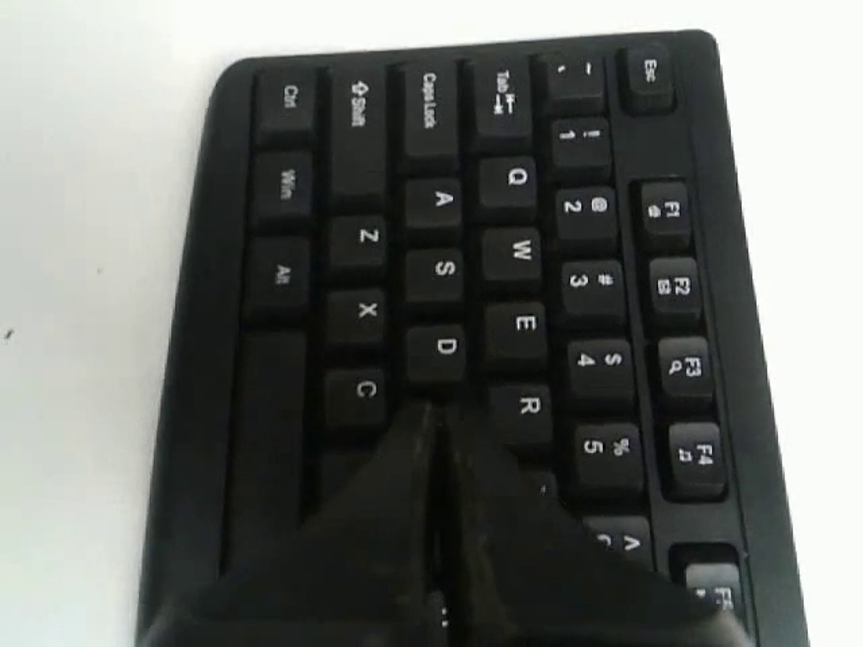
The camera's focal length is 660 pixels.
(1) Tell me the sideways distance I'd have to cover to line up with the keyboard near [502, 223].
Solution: Around 0.017 metres to the right.
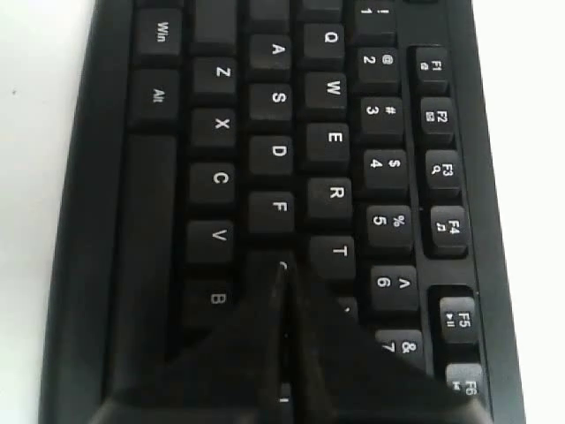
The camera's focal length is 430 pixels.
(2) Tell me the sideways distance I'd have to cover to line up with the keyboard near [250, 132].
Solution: Around 0.012 metres to the left.
